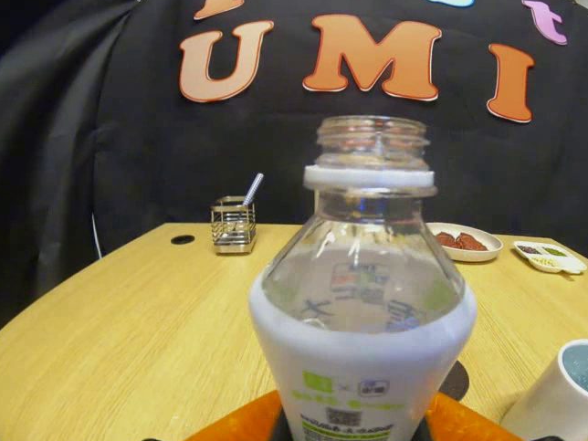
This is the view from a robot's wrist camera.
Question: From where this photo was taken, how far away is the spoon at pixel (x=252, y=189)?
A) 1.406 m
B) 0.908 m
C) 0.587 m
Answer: C

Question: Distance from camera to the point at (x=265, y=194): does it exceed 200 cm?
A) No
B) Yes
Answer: A

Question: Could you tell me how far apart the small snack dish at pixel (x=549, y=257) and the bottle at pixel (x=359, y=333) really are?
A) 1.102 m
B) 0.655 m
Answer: B

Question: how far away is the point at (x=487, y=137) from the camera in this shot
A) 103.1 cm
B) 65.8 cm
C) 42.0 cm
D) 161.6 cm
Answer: B

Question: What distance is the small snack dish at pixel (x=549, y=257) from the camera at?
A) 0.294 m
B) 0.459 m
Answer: B

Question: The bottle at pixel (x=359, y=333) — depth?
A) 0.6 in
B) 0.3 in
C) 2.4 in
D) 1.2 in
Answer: C

